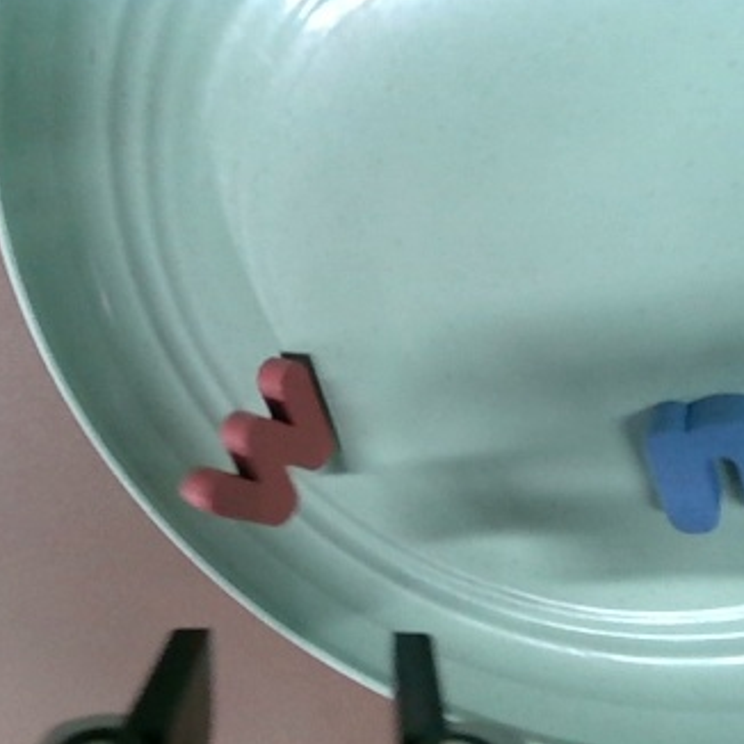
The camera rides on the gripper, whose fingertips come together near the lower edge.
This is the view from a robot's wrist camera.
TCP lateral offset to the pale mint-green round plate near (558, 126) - Right 0.04 m.
